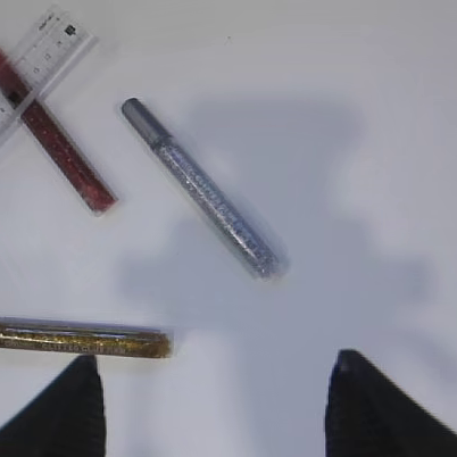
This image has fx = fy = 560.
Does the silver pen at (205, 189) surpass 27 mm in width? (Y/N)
N.
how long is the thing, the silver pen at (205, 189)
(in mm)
Around 130 mm.
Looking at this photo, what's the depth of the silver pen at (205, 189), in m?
Around 0.305 m.
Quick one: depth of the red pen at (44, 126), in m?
Around 0.320 m.
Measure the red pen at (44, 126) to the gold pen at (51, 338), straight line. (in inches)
Around 4.7 in.
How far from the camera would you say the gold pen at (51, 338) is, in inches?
Around 11.8 in.
